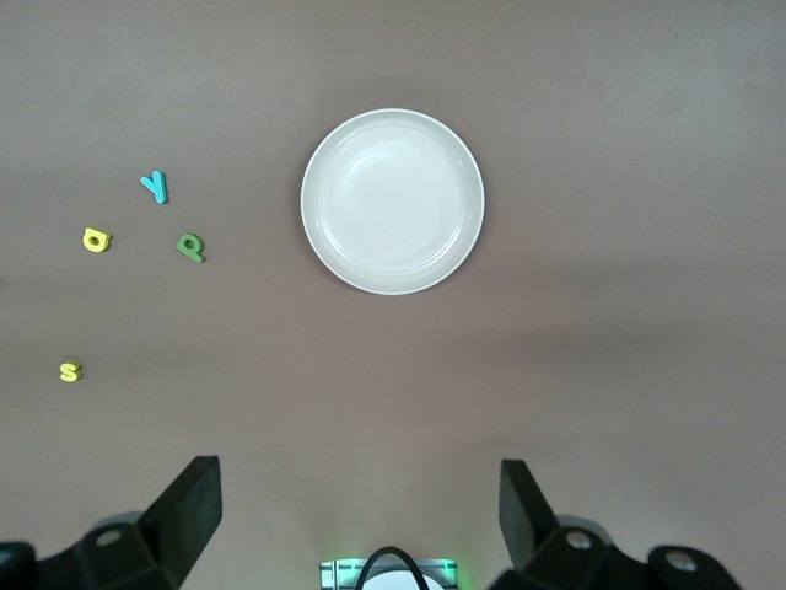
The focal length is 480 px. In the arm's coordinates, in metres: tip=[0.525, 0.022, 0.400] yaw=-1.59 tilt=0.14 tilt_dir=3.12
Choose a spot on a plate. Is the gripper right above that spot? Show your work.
Plate: pixel (391, 193)
Where the gripper would land: (382, 261)
Gap right in the picture ≈ 0.011 m
Gap up in the picture ≈ 0.077 m
Picture right, in the arm's axes = (cos(yaw), sin(yaw)) = (cos(-1.59), sin(-1.59)) = (-0.019, -1.000)
Picture up, in the arm's axes = (-sin(yaw), cos(yaw)) = (1.000, -0.019)
Move = gap right × picture right + gap up × picture up = 0.011 × (-0.019, -1.000) + 0.077 × (1.000, -0.019) = (0.077, -0.012) m
Goal = tip + move = (0.525, 0.022) + (0.077, -0.012) = (0.602, 0.010) m
Distance to move = √(0.077² + (-0.012)²) = 0.078 m
Lined up (within 0.02 m)? 0.078 ≥ 0.02, so no
